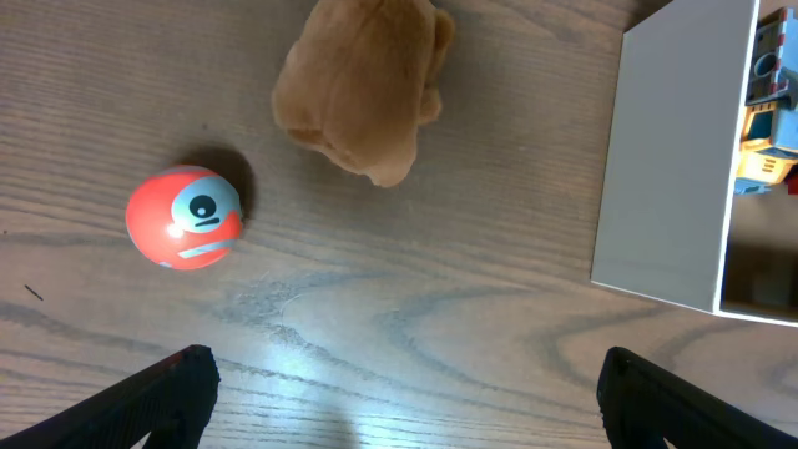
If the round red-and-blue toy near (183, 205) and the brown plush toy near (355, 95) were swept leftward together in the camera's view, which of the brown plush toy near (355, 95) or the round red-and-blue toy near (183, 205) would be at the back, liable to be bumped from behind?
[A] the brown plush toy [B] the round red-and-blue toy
[A]

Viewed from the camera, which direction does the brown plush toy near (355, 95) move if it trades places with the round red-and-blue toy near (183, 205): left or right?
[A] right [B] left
[B]

